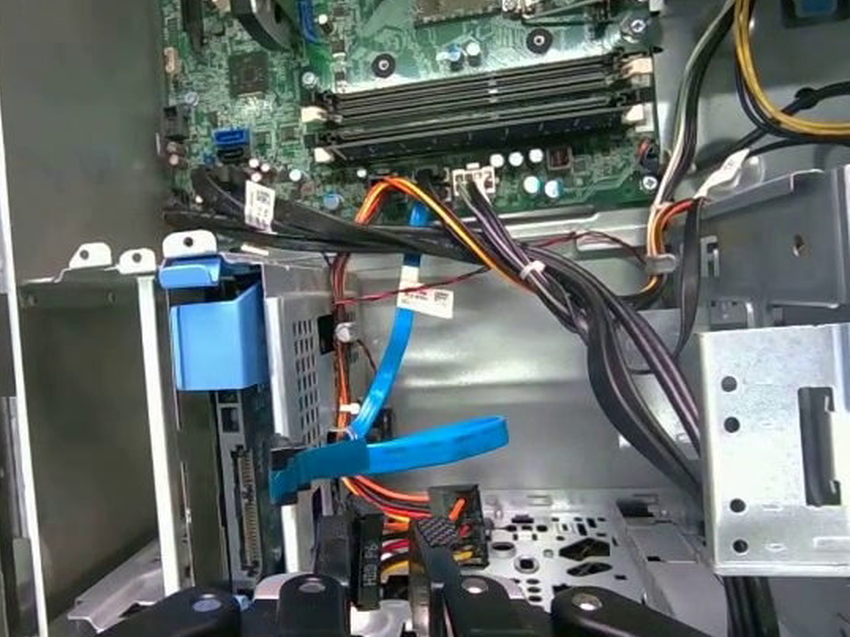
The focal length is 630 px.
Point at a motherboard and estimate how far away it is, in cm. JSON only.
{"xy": [346, 51], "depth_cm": 31.8}
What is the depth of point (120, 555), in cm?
25.8
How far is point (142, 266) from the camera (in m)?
0.19
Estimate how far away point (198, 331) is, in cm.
18.8
